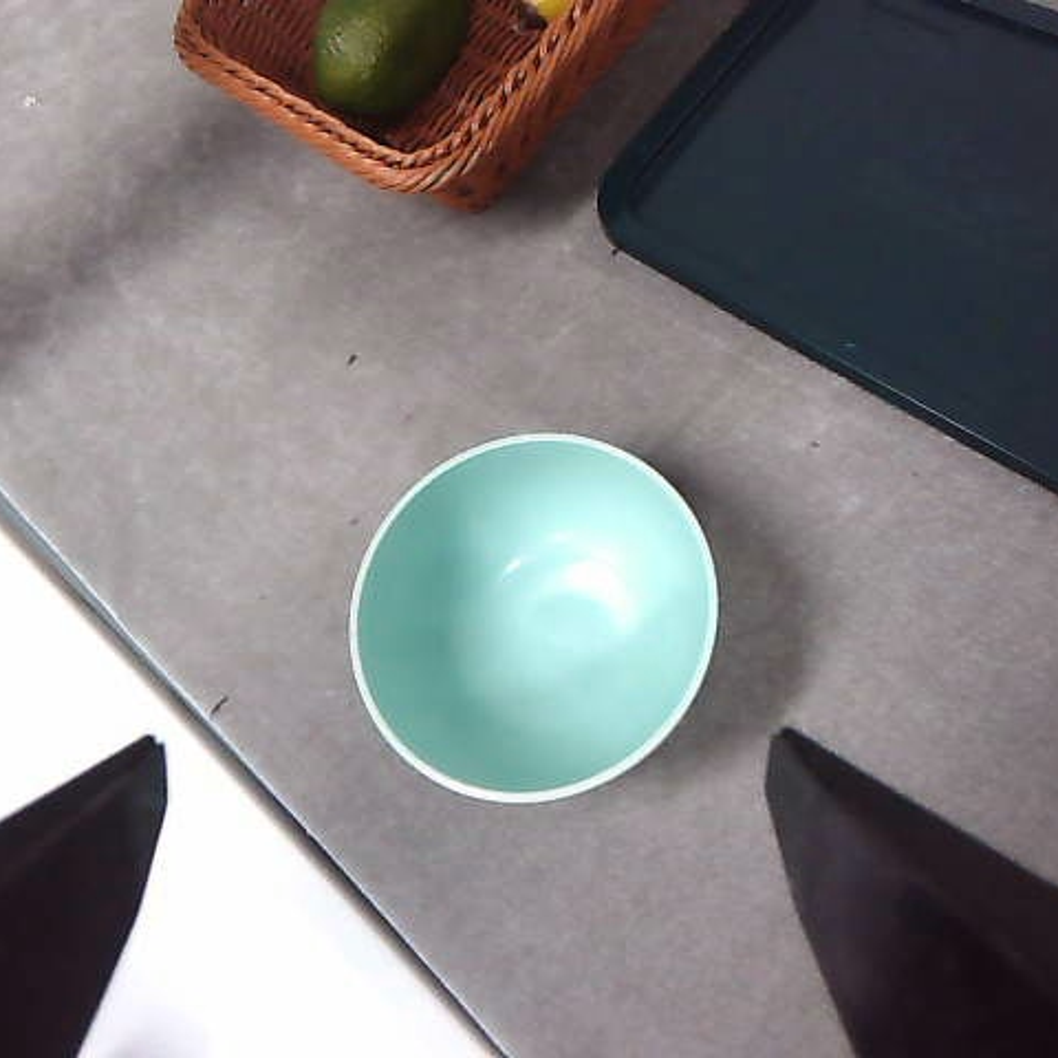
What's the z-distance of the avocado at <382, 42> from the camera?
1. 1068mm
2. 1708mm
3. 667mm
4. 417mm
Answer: 4.
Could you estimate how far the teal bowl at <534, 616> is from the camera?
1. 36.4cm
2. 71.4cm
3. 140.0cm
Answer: 1.
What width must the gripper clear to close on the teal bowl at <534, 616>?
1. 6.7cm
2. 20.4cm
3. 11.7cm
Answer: 3.
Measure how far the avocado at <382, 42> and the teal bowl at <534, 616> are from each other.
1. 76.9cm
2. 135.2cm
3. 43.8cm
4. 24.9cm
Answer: 4.
